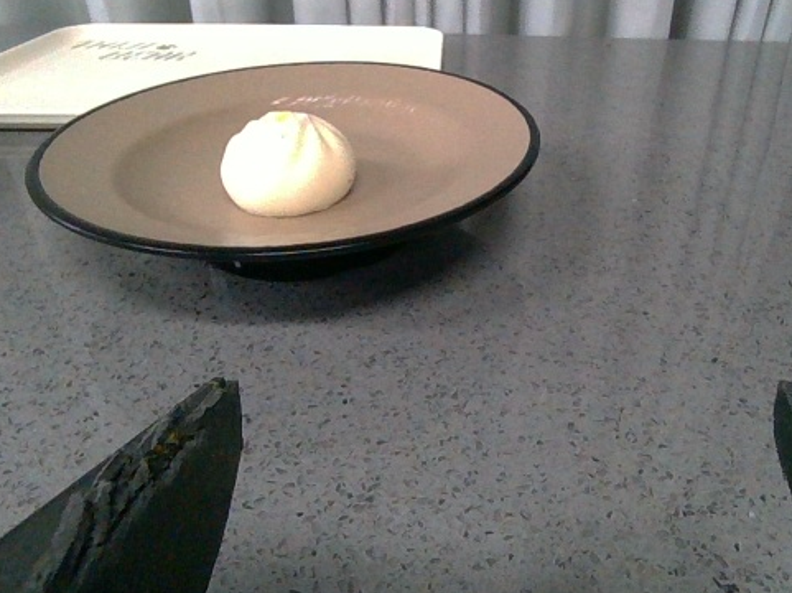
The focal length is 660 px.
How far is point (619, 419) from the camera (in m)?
0.215
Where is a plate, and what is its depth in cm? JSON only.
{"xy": [127, 177], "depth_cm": 30.2}
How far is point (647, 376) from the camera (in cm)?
23.3
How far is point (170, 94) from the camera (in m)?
0.352
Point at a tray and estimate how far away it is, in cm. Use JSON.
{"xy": [41, 83], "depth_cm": 52.7}
